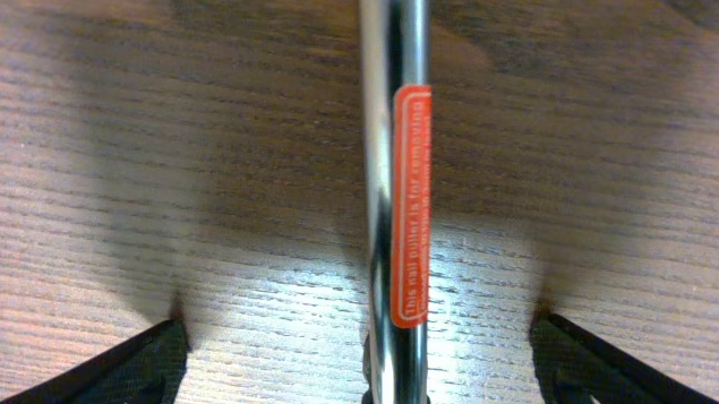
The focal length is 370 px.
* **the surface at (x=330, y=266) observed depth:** 88 mm
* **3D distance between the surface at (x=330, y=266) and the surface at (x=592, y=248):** 62 mm
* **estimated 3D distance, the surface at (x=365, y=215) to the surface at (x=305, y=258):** 18 mm
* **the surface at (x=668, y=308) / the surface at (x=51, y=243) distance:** 153 mm
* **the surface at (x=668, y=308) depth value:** 92 mm
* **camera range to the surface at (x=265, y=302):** 93 mm
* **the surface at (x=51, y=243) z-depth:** 87 mm
